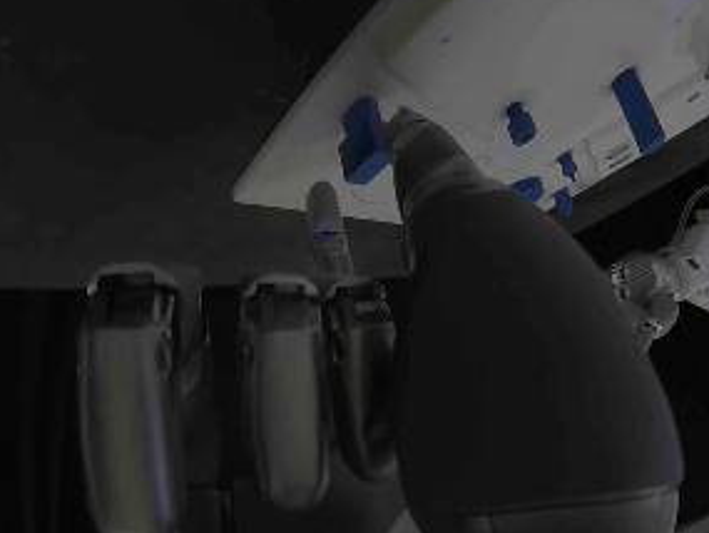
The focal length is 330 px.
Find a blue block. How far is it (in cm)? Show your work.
Location: (635, 103)
Opposite edges: (622, 74), (656, 149)
Apparent span = √((656 - 622)² + (149 - 74)²) = 82 px
Actual span ≈ 3.8 cm
Distance from the camera = focal length · actual span / apparent span = 330 · 3.8 / 82 = 15.3 cm
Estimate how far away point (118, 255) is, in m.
0.180
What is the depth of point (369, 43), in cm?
11.7
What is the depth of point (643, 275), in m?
0.387
